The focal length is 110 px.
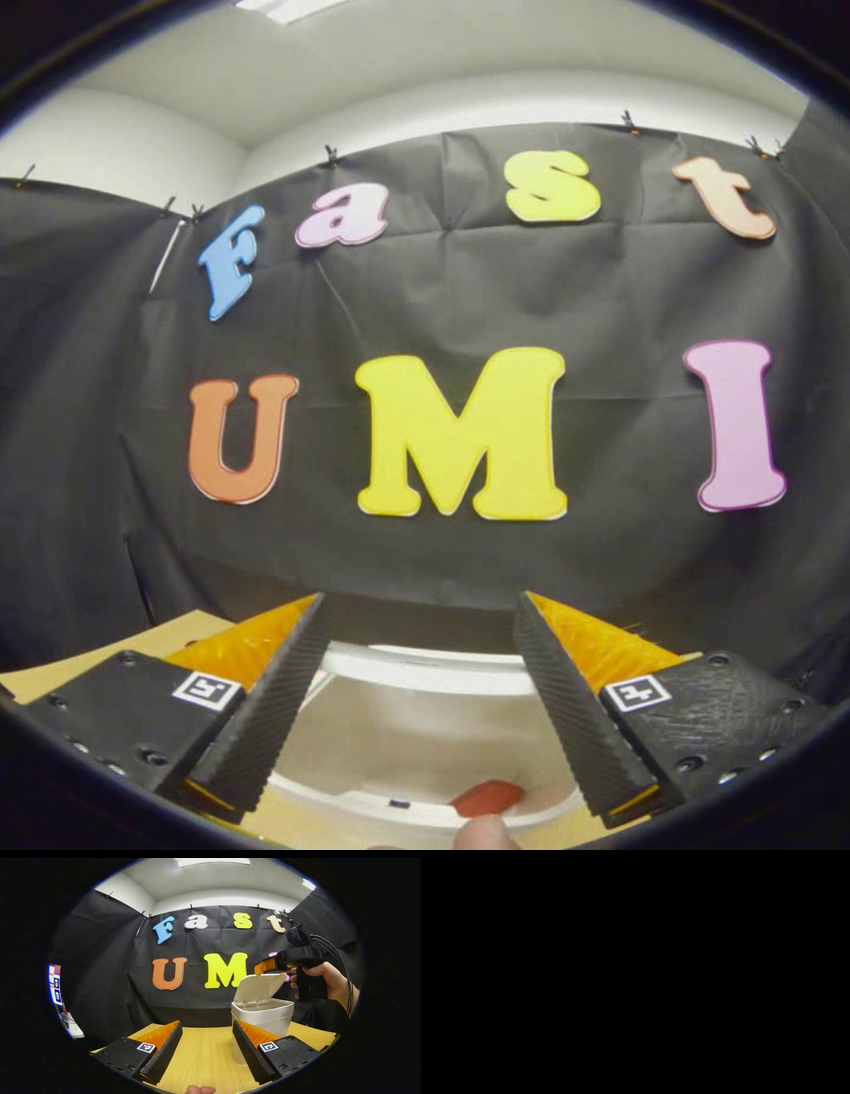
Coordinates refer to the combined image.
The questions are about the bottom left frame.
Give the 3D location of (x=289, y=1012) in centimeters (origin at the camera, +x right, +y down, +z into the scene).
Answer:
(22.8, 11.1, 21.9)

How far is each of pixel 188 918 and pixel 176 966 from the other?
1.784 ft

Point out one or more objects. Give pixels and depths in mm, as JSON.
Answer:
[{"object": "bin", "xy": [262, 1015], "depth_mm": 221}, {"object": "wooden desk", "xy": [204, 1054], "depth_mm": 333}]

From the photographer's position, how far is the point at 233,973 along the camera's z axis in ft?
2.482

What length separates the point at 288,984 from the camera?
0.679m

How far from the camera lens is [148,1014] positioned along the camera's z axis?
697 mm

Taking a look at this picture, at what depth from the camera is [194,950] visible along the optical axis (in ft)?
2.601

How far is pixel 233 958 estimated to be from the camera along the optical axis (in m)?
0.773

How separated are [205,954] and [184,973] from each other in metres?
0.226

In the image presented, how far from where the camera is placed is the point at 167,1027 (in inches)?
4.47

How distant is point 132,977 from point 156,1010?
1.217 feet

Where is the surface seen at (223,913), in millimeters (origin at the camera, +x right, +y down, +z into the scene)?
(138, -704, 823)

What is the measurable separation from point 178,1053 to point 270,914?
149.6cm

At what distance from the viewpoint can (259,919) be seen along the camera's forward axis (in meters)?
0.815

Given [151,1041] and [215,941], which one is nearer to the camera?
[151,1041]

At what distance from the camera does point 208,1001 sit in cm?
72.1

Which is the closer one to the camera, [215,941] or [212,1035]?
[212,1035]
